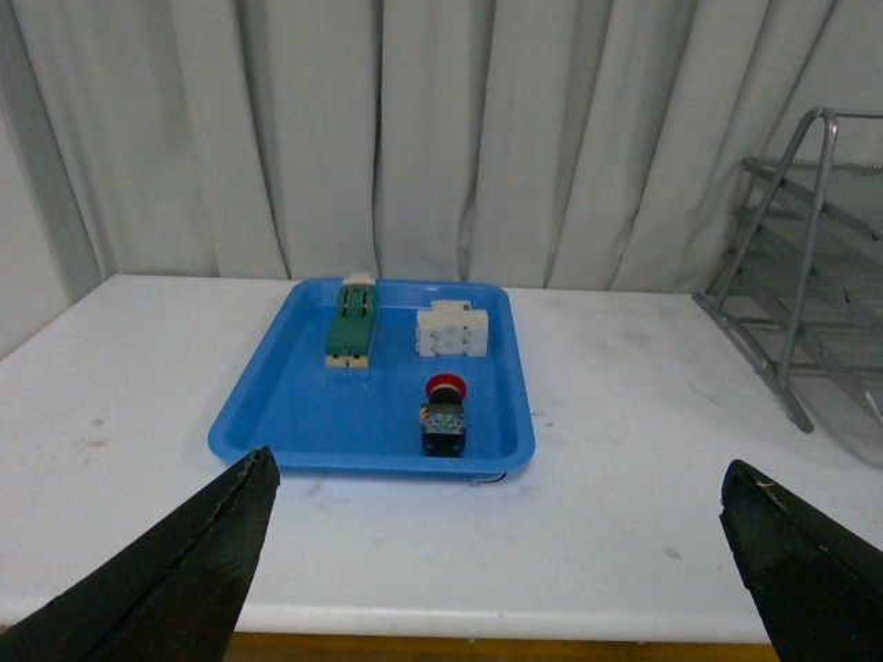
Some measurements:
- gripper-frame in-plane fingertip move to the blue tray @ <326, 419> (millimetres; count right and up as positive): -114, -247
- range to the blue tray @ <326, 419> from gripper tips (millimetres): 423
